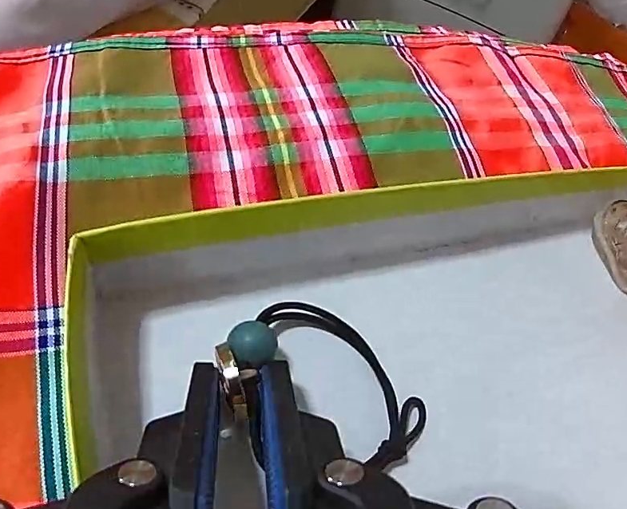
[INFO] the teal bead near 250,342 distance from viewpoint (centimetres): 12.5
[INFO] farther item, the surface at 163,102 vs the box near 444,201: surface at 163,102
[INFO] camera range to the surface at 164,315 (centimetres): 13.5
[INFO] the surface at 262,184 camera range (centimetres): 16.7
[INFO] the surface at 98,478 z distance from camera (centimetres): 7.0
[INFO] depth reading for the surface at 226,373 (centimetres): 11.8
